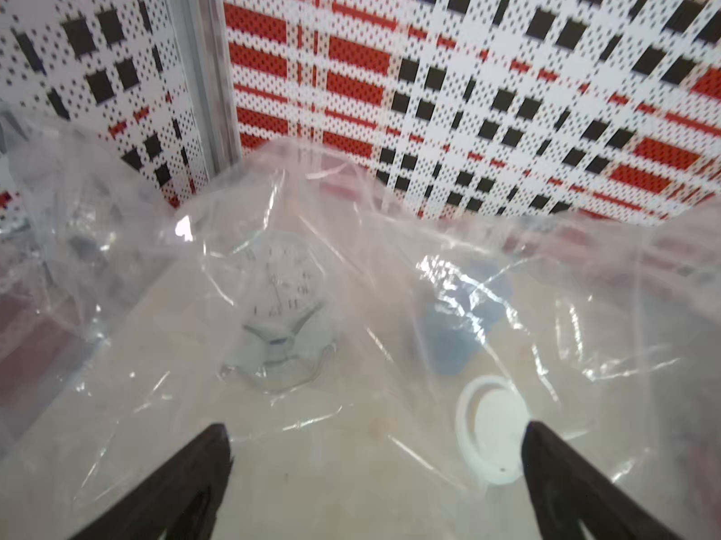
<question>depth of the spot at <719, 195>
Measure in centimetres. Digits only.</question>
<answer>35.1</answer>
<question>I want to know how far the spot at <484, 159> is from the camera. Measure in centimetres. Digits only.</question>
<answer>39.1</answer>
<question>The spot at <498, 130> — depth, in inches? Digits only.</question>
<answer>14.1</answer>
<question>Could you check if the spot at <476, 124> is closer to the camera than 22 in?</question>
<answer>Yep</answer>
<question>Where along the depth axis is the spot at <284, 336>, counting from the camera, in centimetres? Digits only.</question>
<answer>25.4</answer>
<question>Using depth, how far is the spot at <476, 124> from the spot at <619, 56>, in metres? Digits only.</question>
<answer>0.140</answer>
